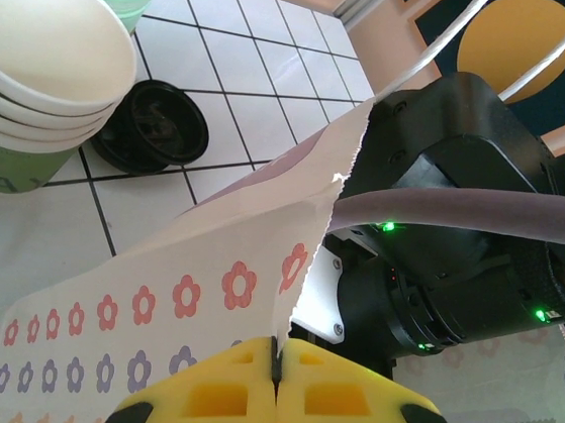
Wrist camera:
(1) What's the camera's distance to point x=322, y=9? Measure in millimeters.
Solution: Somewhere near 813 millimeters.
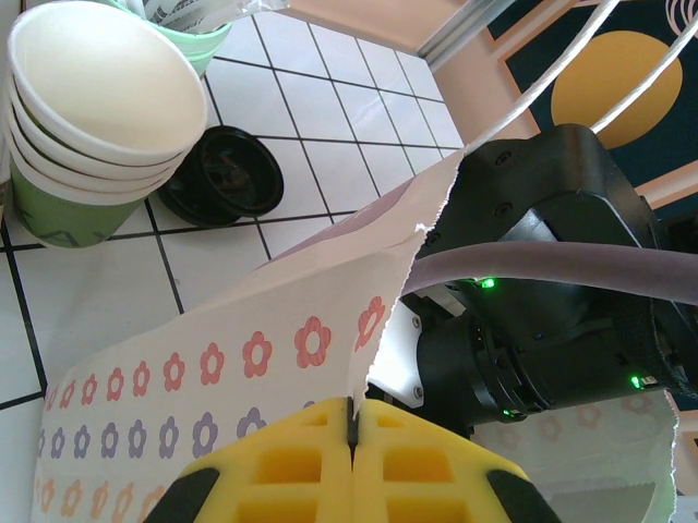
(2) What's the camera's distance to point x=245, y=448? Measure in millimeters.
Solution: Somewhere near 71 millimeters.
